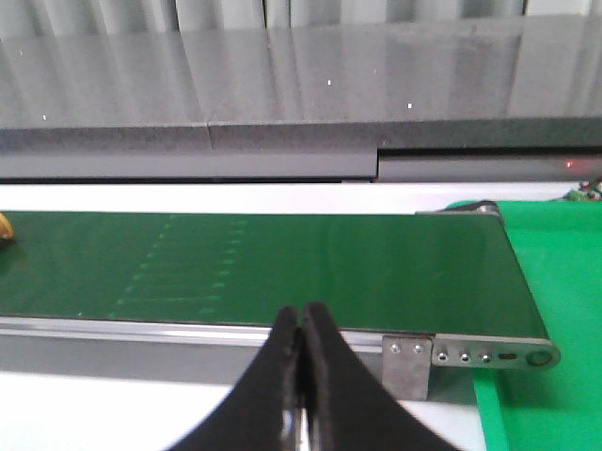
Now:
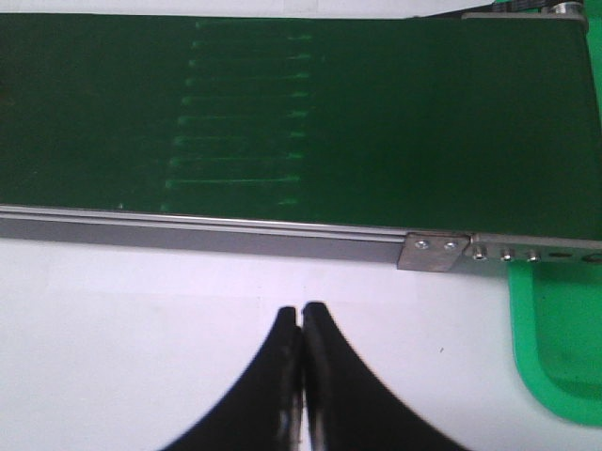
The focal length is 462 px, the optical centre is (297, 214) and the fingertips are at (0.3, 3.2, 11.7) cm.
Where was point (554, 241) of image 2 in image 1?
[497, 338]
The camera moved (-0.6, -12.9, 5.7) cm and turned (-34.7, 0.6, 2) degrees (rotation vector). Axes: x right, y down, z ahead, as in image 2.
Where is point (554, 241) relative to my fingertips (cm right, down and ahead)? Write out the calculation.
In image 1: (497, 338)
Lens distortion: small
Corrected for the turn = (497, 338) rotated by (34.7, -0.6, -2) degrees = (496, 41)
Shift in y = 41 - 241 = -200 px
Pixels from centre = 41 - 214 = -173 px
Depth = (focal length * move down - pixels from centre * move ahead) / shift = (462 * (-12.9) - (-173) * 5.7) / (-200) = (-5959.8 - (-986.1)) / (-200) = -4973.7 / (-200) = 24.9 cm
Right of the camera ~ 13.7 cm
Down from the camera ~ 1.4 cm
From the fingertips = (right, down, depth) - fingertips = (13.7, 1.4, 24.9) - (0.3, 3.2, 11.7) = (13.4, -1.8, 13.2) cm
Between the fingers? no
